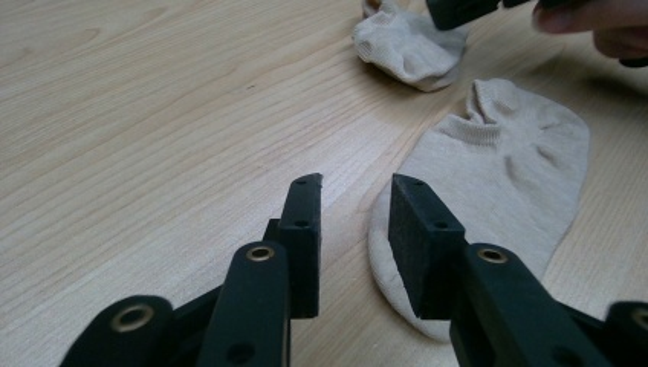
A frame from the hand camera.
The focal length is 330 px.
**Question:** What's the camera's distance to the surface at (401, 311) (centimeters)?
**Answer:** 13.6cm

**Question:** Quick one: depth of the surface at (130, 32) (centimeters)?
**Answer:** 23.1cm

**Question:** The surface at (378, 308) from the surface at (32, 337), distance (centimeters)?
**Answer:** 13.1cm

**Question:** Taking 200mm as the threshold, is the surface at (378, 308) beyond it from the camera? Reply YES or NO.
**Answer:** NO

